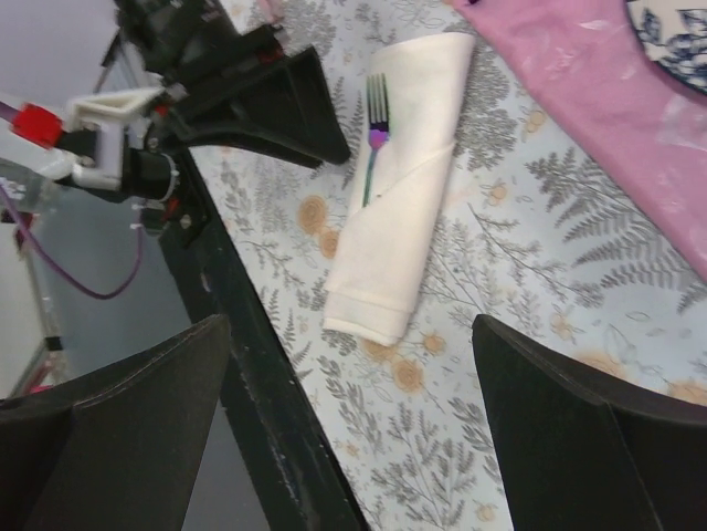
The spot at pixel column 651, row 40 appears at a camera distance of 10in.
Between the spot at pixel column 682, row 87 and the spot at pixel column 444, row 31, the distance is 7in.
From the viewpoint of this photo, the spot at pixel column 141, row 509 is 3in away.
